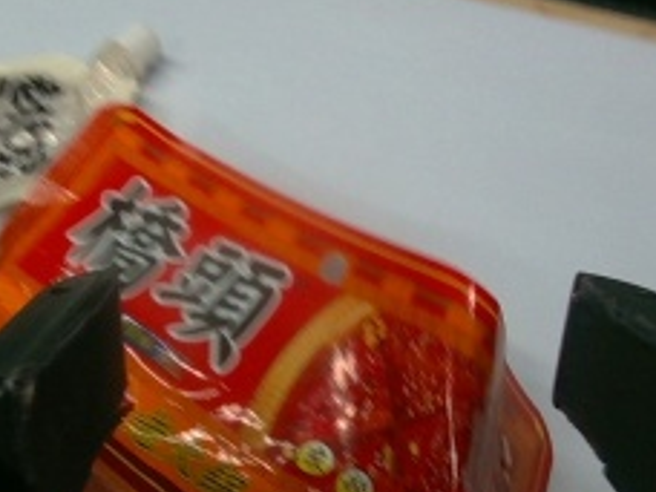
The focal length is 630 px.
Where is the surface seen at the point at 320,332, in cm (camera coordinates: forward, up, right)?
(15.6, -2.2, -0.2)

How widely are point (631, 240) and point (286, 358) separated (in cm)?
12.8

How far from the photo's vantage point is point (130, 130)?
195 mm

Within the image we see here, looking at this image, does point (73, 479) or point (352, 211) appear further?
point (352, 211)

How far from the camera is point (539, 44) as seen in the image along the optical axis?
29.2 centimetres

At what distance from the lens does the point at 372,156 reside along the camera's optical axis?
0.239 meters

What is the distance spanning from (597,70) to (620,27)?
1.97 inches

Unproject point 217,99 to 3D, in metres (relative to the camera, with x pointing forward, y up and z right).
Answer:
(0.261, 0.061, -0.047)

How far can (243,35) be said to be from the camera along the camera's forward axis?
0.965ft

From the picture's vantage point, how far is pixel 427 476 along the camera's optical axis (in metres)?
0.137

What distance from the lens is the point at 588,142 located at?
247 mm

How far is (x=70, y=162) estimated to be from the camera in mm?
190

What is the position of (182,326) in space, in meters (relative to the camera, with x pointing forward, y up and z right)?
(0.162, -0.021, -0.038)

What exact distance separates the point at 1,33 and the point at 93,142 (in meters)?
0.148

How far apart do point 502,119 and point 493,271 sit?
0.080m

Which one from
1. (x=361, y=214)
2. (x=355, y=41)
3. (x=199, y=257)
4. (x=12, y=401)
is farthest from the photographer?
(x=355, y=41)

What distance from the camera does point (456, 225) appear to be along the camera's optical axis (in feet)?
0.710

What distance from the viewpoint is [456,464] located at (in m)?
0.138

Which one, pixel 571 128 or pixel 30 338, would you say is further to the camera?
pixel 571 128

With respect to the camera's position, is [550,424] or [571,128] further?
[571,128]

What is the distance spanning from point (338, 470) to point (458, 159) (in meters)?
0.138

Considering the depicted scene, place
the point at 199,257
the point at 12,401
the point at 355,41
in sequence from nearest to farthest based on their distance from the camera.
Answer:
the point at 12,401
the point at 199,257
the point at 355,41
